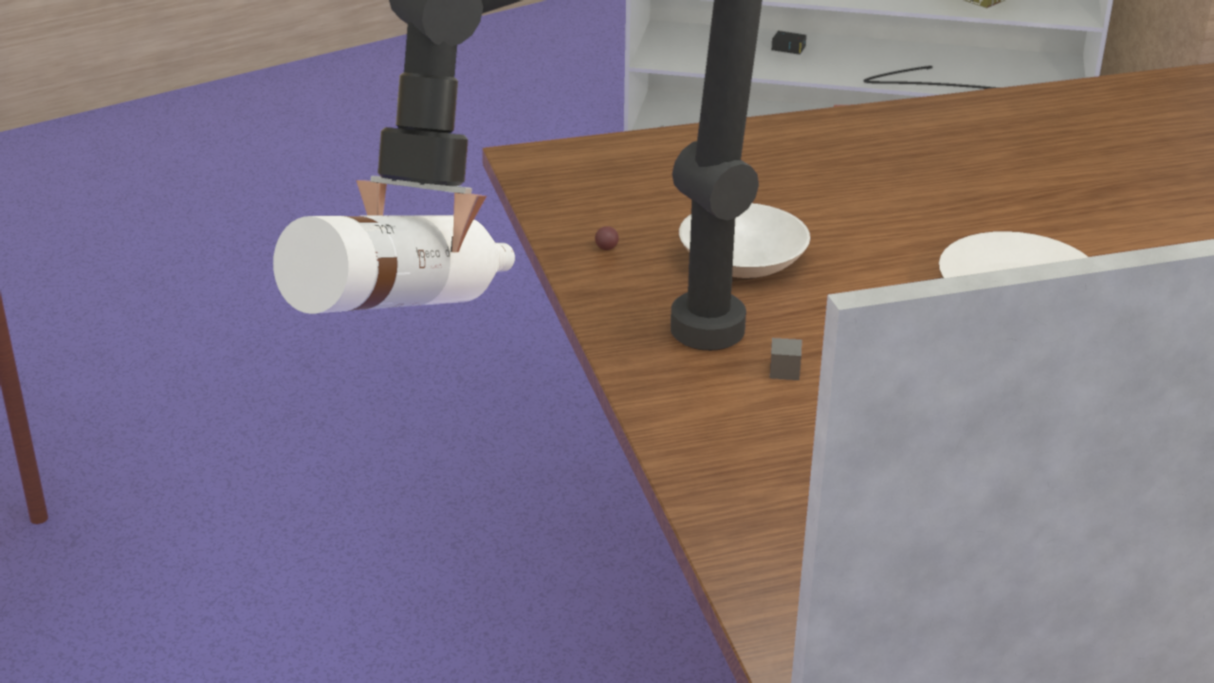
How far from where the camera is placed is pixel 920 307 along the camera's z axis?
1.155 metres

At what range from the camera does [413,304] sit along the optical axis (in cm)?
165.3

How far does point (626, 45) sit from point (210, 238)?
3.003 feet

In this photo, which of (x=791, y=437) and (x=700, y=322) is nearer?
(x=791, y=437)

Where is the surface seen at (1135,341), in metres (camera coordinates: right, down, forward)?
(0.380, 0.000, 1.227)

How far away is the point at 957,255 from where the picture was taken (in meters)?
2.087

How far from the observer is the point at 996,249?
211.1 centimetres

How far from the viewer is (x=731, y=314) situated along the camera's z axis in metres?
1.933

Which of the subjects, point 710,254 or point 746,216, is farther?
point 746,216

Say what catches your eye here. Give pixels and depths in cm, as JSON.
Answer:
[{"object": "cube", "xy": [785, 359], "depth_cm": 187.1}]

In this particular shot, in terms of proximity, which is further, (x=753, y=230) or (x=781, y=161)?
(x=781, y=161)

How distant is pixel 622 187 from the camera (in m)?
2.265

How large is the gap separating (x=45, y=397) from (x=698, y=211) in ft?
5.044

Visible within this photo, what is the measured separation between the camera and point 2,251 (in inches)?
132.30

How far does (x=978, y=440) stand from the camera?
1236 millimetres

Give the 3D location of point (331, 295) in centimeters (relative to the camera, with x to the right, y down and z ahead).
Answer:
(-24.8, -4.1, 153.4)

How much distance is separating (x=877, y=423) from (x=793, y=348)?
0.681 meters

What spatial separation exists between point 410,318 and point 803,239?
4.086 ft
